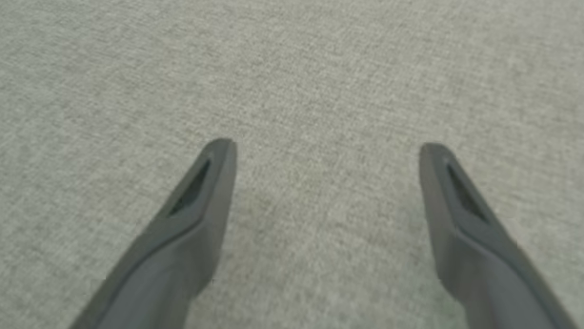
What's the camera's distance to the surface at column 188, row 156 in centimetres?
approx. 12.8 cm
the camera and the surface at column 282, row 293 less than 6 cm apart? Yes or no?
no
For this image, determine the depth of the surface at column 300, row 45. Answer in centimetres.
approx. 16.1 cm
Judging from the image, how far is the surface at column 188, row 156 from the surface at column 574, row 52 in centimetres?
approx. 13.5 cm
Give an estimate of the distance between the surface at column 151, row 316 and the surface at column 282, row 293. Answer in centimetres.
approx. 3.7 cm
Is the camera closer to the surface at column 151, row 316 than to the surface at column 574, row 52? Yes or no?
yes
Looking at this photo, what's the depth of the surface at column 568, row 19 in centimetres?
approx. 17.1 cm
